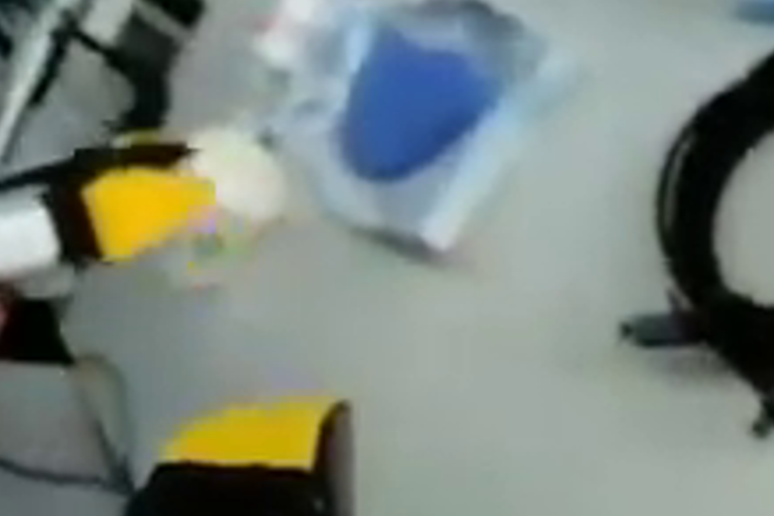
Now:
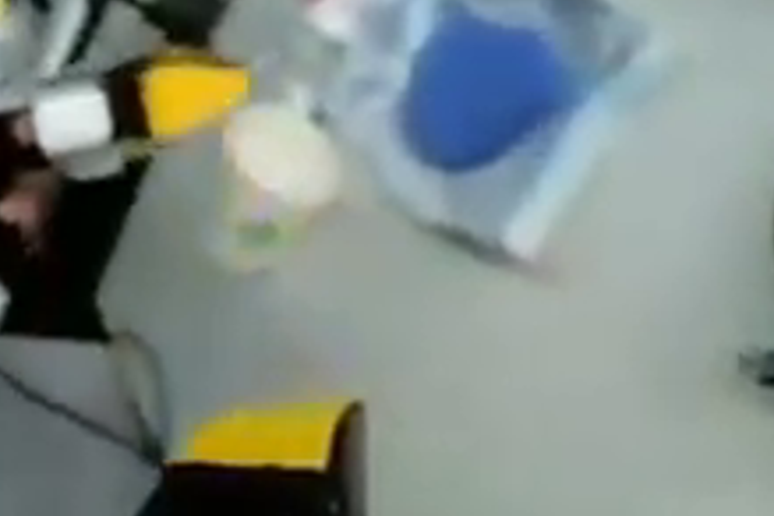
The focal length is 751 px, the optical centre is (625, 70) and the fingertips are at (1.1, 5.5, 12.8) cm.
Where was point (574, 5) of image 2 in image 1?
[492, 26]
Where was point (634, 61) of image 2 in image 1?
[539, 74]
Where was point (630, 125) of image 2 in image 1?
[537, 131]
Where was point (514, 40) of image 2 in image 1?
[440, 61]
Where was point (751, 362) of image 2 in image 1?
[631, 328]
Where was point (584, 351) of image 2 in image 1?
[496, 334]
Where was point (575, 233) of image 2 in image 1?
[489, 229]
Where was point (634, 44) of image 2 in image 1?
[539, 58]
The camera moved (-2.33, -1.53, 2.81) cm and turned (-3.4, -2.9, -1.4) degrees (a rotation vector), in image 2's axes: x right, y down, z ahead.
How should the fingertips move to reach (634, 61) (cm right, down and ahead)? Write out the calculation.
Match in image 1: (539, 74)
Lens distortion: small
Without the rotation = (539, 74) rotated by (3.4, 2.9, 1.4) degrees = (578, 28)
Shift in x = 578 - 634 = -56 px
Pixels from centre = 578 - 625 = -47 px
Depth = (focal length * move right - pixels from centre * move ahead) / shift = (751 * (-2.33) - (-47) * 2.81) / (-56) = (-1749.83 - (-132.07)) / (-56) = -1617.76 / (-56) = 28.9 cm
Right of the camera = (x - centre x) * depth / focal length = (634 - 625) * 28.9 / 751 = 0.3 cm
Down from the camera = (y - centre y) * depth / focal length = (61 - 70) * 28.9 / 751 = -0.3 cm
From the fingertips = (right, down, depth) - fingertips = (0.3, -0.3, 28.9) - (1.1, 5.5, 12.8) = (-0.8, -5.8, 16.1) cm
Between the fingers? no
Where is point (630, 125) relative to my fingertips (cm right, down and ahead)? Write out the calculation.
Match in image 1: (537, 131)
Lens distortion: small
Without the rotation = (537, 131) rotated by (3.4, 2.9, 1.4) degrees = (575, 84)
Shift in x = 575 - 630 = -55 px
Pixels from centre = 575 - 625 = -50 px
Depth = (focal length * move right - pixels from centre * move ahead) / shift = (751 * (-2.33) - (-50) * 2.81) / (-55) = (-1749.83 - (-140.5)) / (-55) = -1609.33 / (-55) = 29.3 cm
Right of the camera = (x - centre x) * depth / focal length = (630 - 625) * 29.3 / 751 = 0.2 cm
Down from the camera = (y - centre y) * depth / focal length = (125 - 70) * 29.3 / 751 = 2.1 cm
From the fingertips = (right, down, depth) - fingertips = (0.2, 2.1, 29.3) - (1.1, 5.5, 12.8) = (-0.9, -3.4, 16.5) cm
Between the fingers? no
